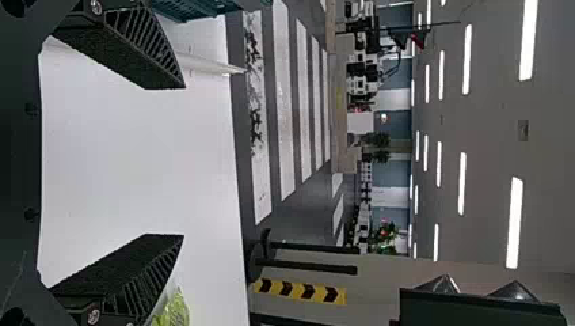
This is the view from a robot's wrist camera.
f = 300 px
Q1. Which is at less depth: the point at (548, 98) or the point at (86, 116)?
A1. point at (86, 116)

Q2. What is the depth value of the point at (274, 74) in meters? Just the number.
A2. 3.09

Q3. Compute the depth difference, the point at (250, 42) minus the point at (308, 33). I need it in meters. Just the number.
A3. -2.02

